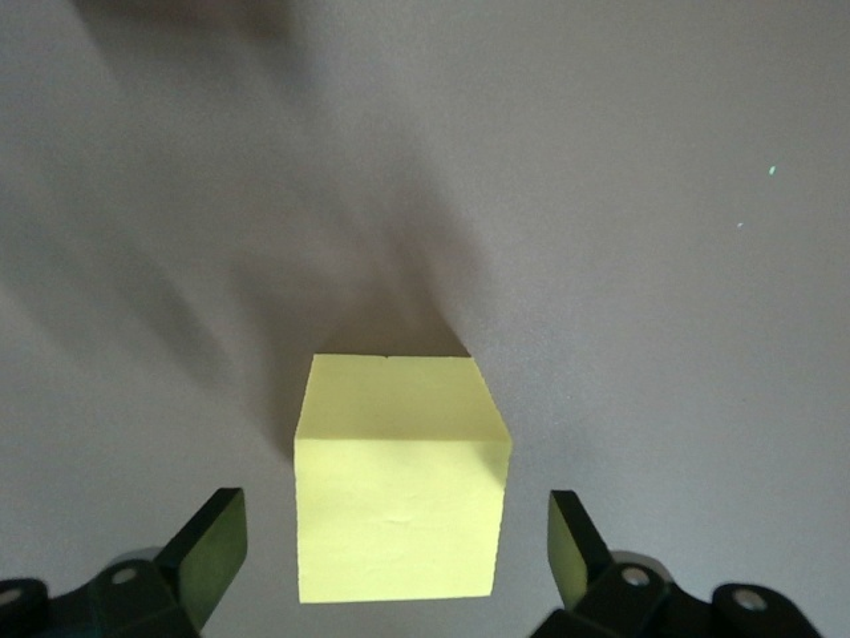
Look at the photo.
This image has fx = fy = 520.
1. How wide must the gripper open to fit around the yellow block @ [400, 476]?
0.060 m.
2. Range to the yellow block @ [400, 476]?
0.145 m.
